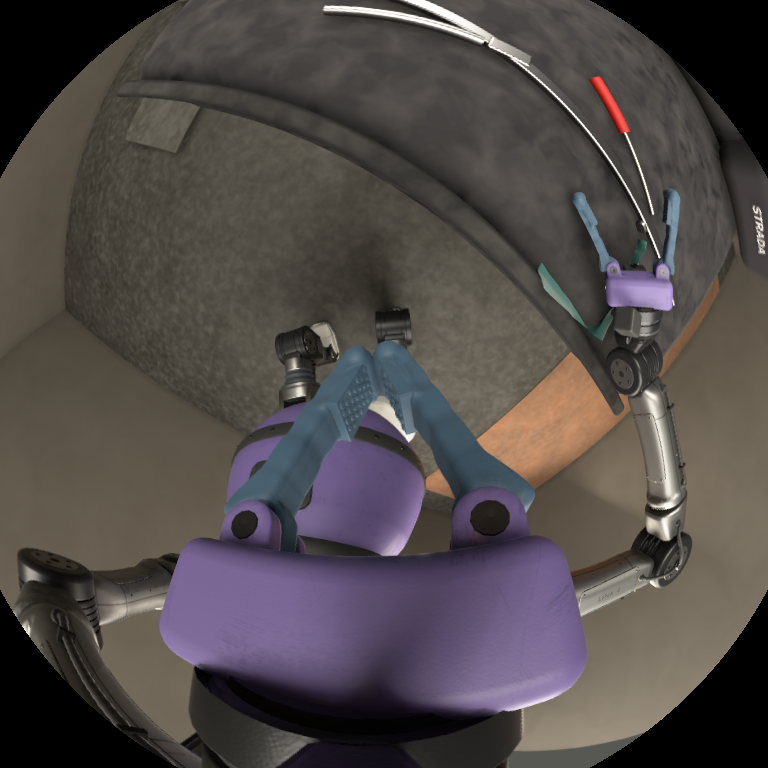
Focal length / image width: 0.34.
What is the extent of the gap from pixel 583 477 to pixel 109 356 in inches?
153.00

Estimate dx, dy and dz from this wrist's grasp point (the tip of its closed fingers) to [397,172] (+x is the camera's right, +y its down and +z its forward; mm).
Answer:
(17, -196, 61)

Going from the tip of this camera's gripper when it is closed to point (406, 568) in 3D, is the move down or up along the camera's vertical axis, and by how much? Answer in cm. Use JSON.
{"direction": "down", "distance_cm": 4.0}

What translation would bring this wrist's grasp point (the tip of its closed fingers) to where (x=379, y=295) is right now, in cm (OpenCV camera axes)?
(-1.6, -37.9, 97.1)

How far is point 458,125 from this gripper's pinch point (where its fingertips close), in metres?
0.26

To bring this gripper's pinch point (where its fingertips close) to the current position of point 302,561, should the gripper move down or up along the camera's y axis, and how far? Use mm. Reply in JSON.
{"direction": "down", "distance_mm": 43}

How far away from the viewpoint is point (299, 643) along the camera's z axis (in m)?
0.03

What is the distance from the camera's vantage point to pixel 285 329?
3.922 feet

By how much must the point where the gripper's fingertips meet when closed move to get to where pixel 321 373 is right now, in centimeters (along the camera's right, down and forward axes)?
(-32.3, -4.6, 120.8)

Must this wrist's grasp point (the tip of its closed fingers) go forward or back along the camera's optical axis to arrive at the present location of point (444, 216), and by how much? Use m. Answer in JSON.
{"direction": "forward", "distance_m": 0.090}

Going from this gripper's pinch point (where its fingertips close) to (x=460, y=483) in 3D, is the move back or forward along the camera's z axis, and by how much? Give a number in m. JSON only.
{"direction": "back", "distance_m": 0.070}

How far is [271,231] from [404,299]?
2.183 ft

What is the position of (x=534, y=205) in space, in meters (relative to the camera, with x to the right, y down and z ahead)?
(0.161, -0.191, 0.203)

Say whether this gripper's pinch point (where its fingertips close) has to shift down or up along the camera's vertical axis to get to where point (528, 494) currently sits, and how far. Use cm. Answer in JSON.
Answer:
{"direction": "down", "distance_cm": 3.7}

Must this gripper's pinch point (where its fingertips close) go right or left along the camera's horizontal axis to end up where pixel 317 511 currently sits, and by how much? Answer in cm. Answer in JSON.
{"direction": "left", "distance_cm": 8.6}

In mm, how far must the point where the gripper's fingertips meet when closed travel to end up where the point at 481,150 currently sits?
248

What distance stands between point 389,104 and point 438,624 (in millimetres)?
330

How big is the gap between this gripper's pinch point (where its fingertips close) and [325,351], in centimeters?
99.2

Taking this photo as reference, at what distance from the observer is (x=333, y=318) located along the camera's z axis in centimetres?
116.8

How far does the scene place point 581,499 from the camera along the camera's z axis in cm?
160.0
